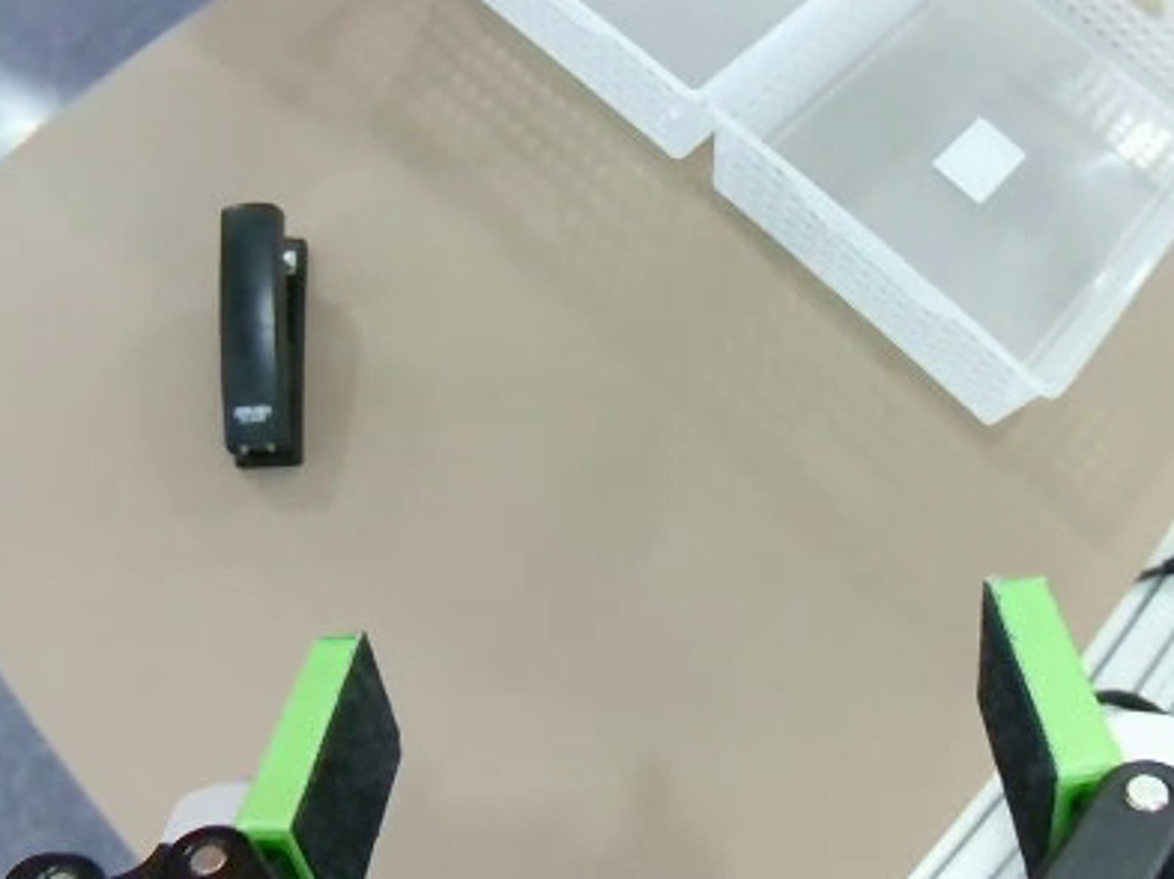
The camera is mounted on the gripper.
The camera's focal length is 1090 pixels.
[request] depth of the black stapler
A: 262 millimetres
B: 479 millimetres
[reply] B
[request] What's the end-to-end length of the black stapler?
A: 119 millimetres
B: 58 millimetres
[reply] A
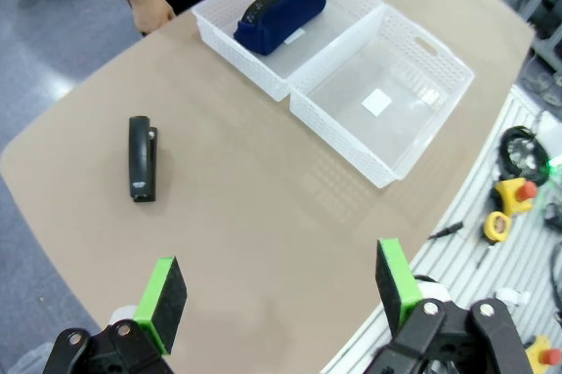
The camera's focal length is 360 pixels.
[request] depth of the black stapler
A: 4408 millimetres
B: 2105 millimetres
C: 1005 millimetres
D: 480 millimetres
[reply] D
